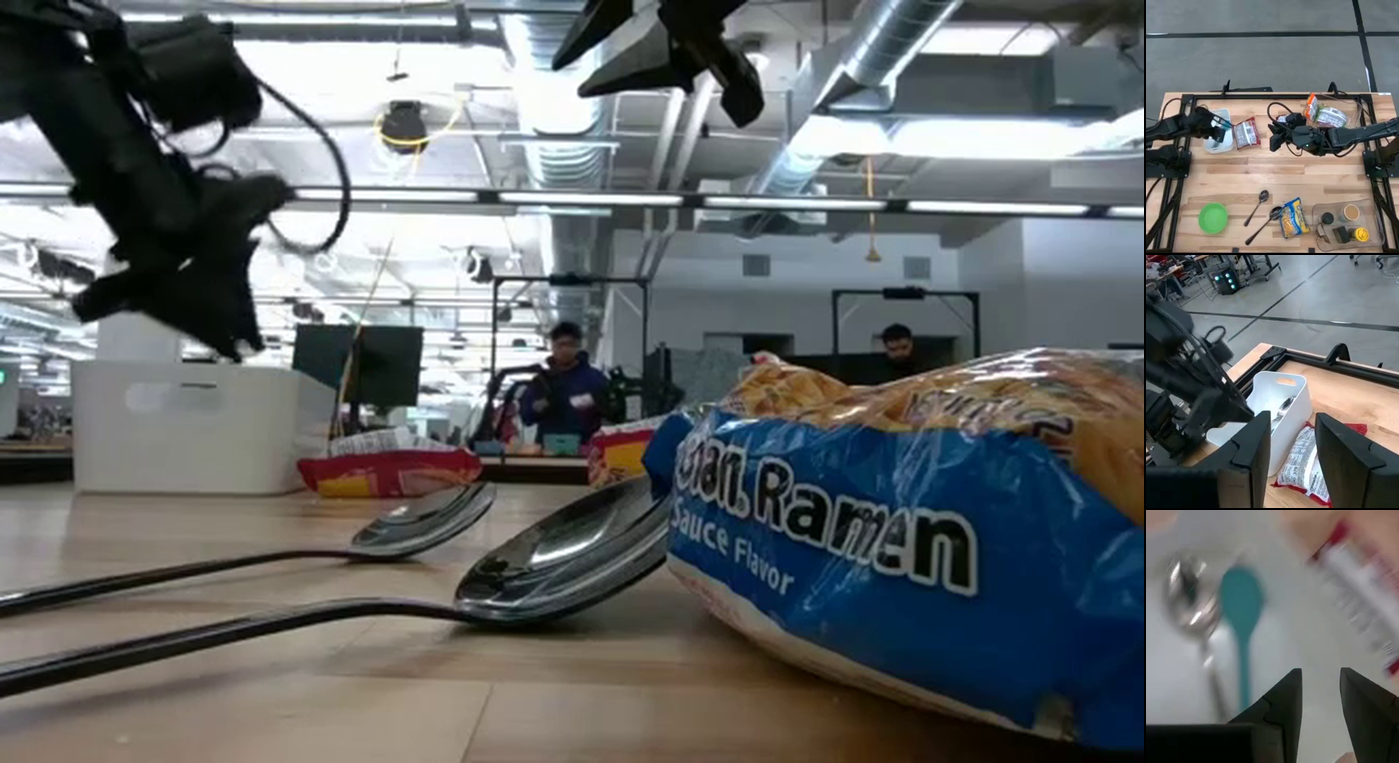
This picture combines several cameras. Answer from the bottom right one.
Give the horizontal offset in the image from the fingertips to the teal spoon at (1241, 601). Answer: left 6.5 centimetres
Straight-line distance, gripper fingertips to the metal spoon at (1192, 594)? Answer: 13.9 centimetres
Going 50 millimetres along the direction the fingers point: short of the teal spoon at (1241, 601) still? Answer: yes
